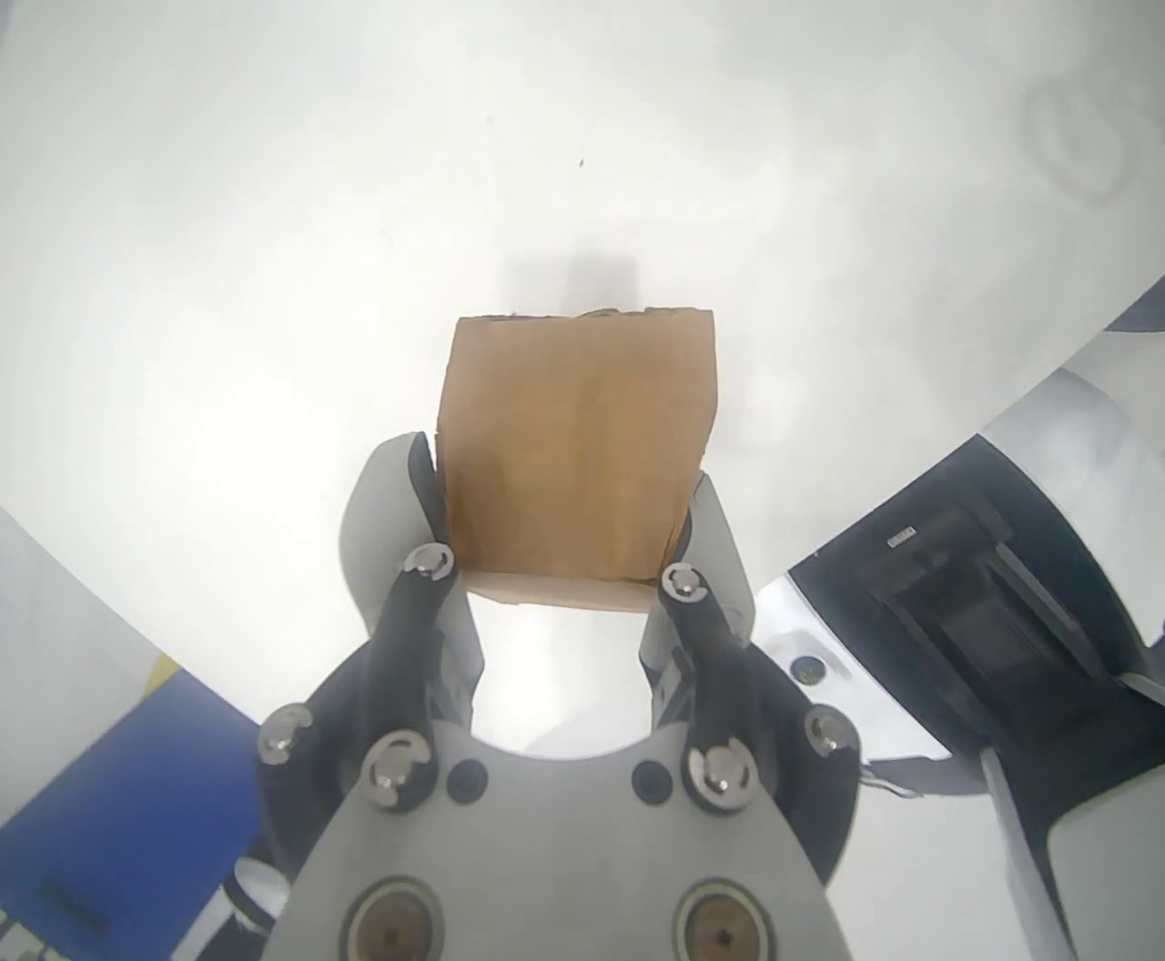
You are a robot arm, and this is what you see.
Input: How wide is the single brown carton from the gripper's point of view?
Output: The single brown carton is approximately 2.7 inches in width.
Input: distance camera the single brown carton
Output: The camera sees the single brown carton at a depth of 4.5 inches.
